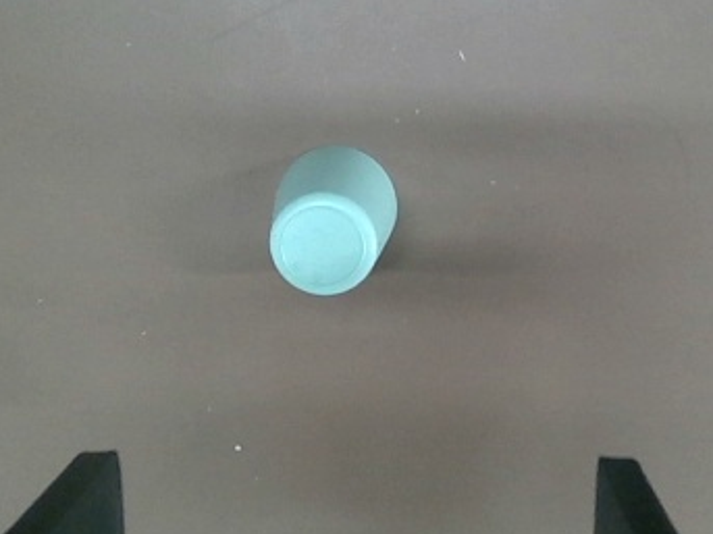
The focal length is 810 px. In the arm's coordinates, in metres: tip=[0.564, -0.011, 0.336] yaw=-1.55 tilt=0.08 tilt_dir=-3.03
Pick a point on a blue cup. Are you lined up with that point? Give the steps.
Blue cup: at (335, 212)
Spot straight below the gripper: (393, 171)
Gap right in the picture ≈ -0.029 m
Gap up in the picture ≈ -0.004 m
Picture right, in the arm's axes = (cos(yaw), sin(yaw)) = (cos(-1.55), sin(-1.55)) = (0.021, -1.000)
Picture up, in the arm's axes = (-sin(yaw), cos(yaw)) = (1.000, 0.021)
Move = gap right · picture right + gap up · picture up = -0.029 · (0.021, -1.000) + (-0.004) · (1.000, 0.021) = (-0.005, 0.029) m
Target = tip + move = (0.564, -0.011) + (-0.005, 0.029) = (0.559, 0.018) m
Length of the move = √((-0.005)² + 0.029²) = 0.029 m
Lined up (within 0.02 m)? 0.029 ≥ 0.02, so no
